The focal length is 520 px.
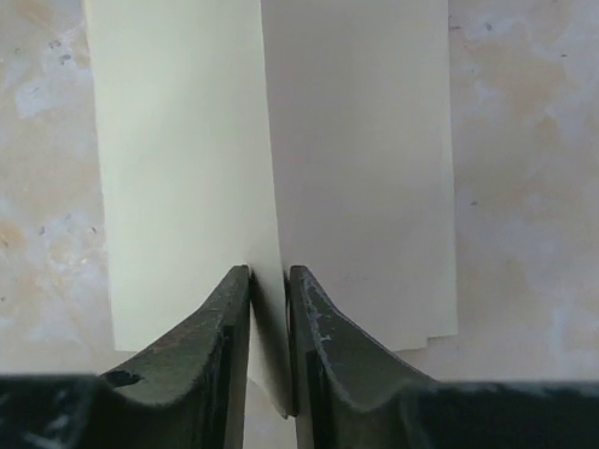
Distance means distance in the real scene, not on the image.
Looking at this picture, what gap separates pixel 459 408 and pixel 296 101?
15.8 cm

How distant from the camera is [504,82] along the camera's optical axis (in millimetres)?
196

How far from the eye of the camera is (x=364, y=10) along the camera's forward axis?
187mm

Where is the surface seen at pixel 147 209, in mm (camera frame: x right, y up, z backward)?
(-56, 6, -192)

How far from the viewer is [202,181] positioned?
183 mm

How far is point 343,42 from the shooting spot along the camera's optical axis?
0.186m

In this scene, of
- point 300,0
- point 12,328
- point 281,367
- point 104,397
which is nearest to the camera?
point 104,397

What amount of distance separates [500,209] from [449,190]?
2.0cm

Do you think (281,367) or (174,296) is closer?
(281,367)

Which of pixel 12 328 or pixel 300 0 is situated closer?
pixel 300 0

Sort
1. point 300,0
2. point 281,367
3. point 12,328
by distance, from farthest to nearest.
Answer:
point 12,328, point 300,0, point 281,367

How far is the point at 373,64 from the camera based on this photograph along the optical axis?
0.620 feet

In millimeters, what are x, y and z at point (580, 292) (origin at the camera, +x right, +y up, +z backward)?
(105, -25, -199)

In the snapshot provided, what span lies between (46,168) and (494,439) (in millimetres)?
202

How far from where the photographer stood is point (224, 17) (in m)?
0.177

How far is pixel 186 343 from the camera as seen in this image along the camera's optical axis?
0.294 ft

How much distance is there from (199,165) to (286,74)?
44 millimetres

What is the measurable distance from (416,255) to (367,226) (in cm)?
2.2

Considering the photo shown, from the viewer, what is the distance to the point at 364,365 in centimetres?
8.2

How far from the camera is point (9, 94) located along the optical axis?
7.74 inches

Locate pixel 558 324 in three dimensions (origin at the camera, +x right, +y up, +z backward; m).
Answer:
(0.097, -0.037, -0.199)
